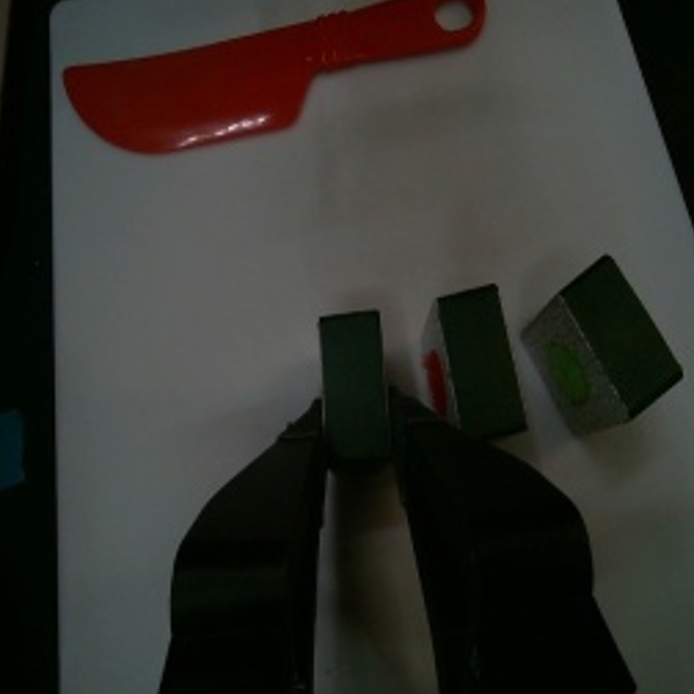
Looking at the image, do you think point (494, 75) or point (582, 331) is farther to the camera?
point (494, 75)

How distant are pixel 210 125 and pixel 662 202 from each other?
19.9 cm

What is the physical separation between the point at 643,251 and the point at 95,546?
0.786 ft

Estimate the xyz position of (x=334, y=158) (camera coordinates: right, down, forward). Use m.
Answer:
(-0.005, -0.063, 0.191)

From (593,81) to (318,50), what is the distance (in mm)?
125

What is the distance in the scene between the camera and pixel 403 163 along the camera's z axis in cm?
18.9

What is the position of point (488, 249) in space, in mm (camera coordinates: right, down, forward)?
(60, -31, 181)

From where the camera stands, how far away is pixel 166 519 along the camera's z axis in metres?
0.168

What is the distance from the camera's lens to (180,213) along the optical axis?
18.9 centimetres

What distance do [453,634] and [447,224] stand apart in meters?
0.124

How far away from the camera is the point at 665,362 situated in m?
0.133

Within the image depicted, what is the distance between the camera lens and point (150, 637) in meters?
0.161

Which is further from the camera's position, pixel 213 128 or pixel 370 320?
pixel 213 128

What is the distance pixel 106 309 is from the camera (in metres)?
0.183

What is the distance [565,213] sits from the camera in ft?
0.600

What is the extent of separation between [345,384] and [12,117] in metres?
0.191

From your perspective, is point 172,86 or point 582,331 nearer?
point 582,331

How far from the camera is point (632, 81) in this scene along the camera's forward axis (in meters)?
0.192

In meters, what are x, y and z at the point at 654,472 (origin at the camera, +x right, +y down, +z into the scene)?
(0.118, 0.036, 0.164)

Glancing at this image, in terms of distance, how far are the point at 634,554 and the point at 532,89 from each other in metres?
0.151

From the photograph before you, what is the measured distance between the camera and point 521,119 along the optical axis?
191mm
